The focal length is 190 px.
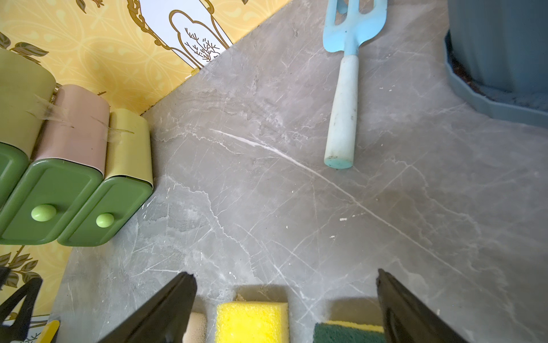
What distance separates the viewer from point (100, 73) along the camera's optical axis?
472mm

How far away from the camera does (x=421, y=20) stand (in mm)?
192

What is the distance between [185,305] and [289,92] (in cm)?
23.9

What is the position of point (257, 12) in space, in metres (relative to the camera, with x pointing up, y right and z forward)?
(0.290, -0.044, 0.373)

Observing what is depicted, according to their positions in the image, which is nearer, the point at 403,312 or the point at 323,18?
the point at 403,312

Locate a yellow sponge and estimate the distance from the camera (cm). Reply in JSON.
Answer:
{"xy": [251, 322], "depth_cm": 17.1}

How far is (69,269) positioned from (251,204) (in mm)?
587

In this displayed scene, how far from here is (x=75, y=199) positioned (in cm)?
28.7

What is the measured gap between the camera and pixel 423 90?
171 mm

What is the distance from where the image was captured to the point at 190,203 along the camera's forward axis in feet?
0.98

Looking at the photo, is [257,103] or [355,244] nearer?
[355,244]

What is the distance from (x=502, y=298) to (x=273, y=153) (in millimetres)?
209

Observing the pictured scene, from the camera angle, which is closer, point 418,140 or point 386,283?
point 386,283

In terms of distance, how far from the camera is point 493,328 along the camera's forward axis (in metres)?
0.11

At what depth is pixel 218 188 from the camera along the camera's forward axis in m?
0.28

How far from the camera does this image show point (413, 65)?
0.596 feet

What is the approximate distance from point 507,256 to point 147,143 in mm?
533

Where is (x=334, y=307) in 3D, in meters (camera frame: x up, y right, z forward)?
(-0.102, 0.044, 0.156)
